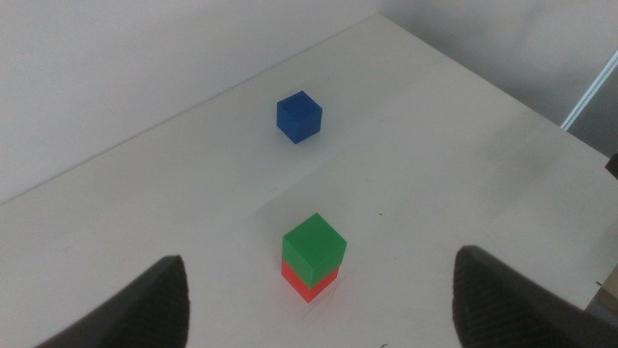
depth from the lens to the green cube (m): 0.482
